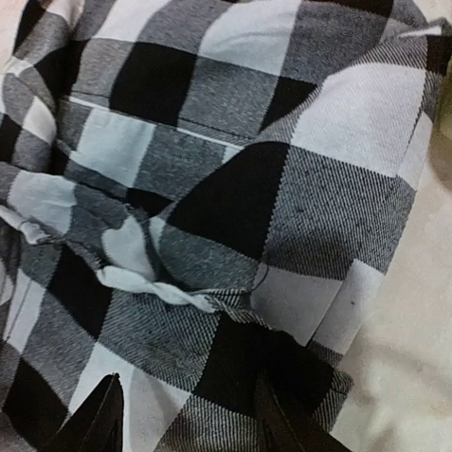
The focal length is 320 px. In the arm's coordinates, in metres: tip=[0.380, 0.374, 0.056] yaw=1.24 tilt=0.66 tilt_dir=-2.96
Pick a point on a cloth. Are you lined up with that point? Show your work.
Cloth: pixel (235, 167)
Where the gripper would land if it went straight down: (193, 386)
Gap right in the image ≈ 0.014 m
Gap up in the image ≈ 0.074 m
Image right, in the arm's axes = (cos(yaw), sin(yaw)) = (cos(1.24), sin(1.24)) = (0.325, 0.946)
Image up, in the arm's axes = (-sin(yaw), cos(yaw)) = (-0.946, 0.325)
Move = gap right × image right + gap up × image up = 0.014 × (0.325, 0.946) + 0.074 × (-0.946, 0.325) = (-0.065, 0.037) m
New position = tip + move = (0.380, 0.374) + (-0.065, 0.037) = (0.315, 0.411) m
Distance to move = √((-0.065)² + 0.037²) = 0.075 m
Lined up (within 0.02 m)? 0.075 ≥ 0.02, so no
